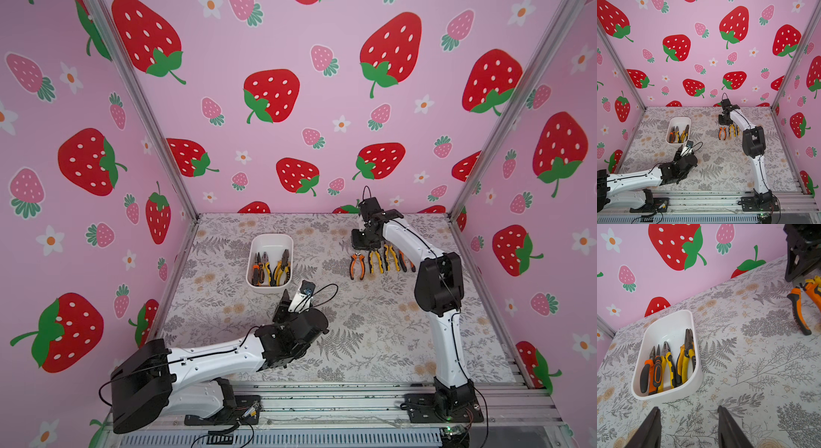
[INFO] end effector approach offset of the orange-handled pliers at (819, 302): 0.174 metres
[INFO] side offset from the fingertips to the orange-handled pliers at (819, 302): right: 0.235 metres
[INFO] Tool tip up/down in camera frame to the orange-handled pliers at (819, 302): up
